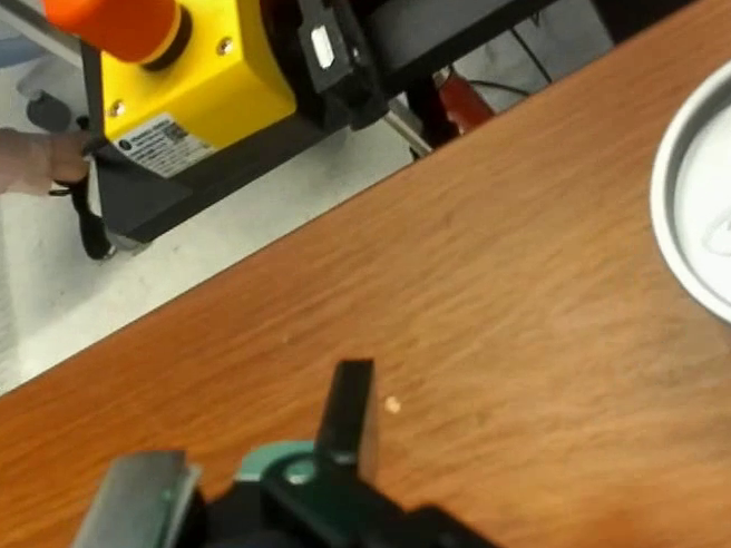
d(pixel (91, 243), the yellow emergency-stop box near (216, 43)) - 1.22 metres.
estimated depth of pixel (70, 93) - 1.56 metres.
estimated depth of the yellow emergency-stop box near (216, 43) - 0.33 metres.
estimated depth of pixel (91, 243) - 1.48 metres.
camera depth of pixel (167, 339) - 0.31 metres.
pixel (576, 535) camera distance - 0.21 metres.
